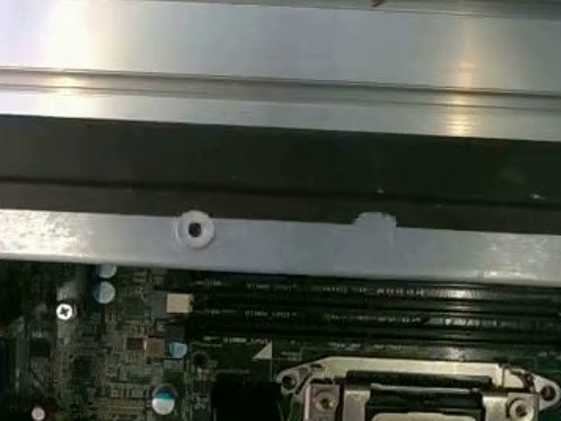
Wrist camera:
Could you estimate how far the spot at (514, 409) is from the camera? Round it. 9 in or so.
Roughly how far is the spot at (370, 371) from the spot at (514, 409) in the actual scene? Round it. Close to 2 in.
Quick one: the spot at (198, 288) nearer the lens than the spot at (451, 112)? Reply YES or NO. YES
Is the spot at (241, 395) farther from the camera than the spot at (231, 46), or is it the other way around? It's the spot at (231, 46).
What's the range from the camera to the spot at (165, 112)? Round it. About 10 in.
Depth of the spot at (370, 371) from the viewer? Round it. 9 in from the camera.
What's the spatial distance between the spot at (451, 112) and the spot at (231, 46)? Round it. I get 4 in.
